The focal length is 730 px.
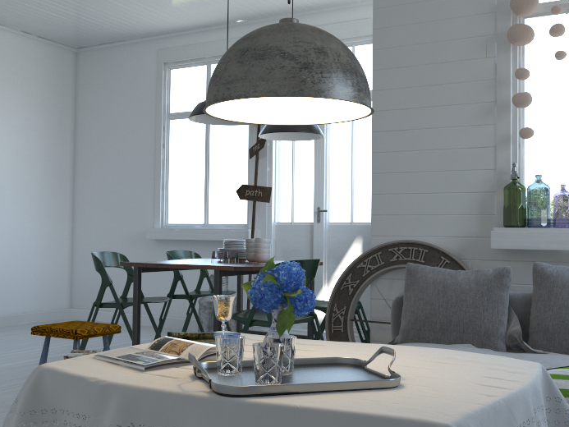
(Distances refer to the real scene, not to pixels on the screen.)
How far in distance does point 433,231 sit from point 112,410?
10.8 ft

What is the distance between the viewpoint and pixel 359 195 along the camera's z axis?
25.8ft

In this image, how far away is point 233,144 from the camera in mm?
8650

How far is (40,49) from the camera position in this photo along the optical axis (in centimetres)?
928

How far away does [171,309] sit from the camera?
8.93 m

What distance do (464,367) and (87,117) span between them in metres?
8.09

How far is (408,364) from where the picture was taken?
101 inches

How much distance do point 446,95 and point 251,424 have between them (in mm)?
3545

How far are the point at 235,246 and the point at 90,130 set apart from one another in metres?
4.23

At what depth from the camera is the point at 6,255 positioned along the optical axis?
28.8 feet

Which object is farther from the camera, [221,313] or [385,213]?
[385,213]

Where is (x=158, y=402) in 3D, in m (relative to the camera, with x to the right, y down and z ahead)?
(-0.36, 0.54, 2.07)

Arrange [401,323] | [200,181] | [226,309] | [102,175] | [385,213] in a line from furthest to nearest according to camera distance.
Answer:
[102,175]
[200,181]
[385,213]
[401,323]
[226,309]

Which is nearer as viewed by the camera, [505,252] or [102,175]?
[505,252]

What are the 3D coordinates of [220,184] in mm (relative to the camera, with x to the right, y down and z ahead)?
(-770, -350, 8717)

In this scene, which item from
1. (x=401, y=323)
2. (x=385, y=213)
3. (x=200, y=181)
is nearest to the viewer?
(x=401, y=323)

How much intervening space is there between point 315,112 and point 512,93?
2423 mm

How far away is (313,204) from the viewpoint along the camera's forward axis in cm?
813

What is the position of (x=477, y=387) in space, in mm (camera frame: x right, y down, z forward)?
(576, 519, 2212)

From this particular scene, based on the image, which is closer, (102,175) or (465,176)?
(465,176)

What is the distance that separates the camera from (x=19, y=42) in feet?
29.4

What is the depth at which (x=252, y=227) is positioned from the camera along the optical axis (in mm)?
8146

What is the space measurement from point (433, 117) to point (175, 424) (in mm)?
3489
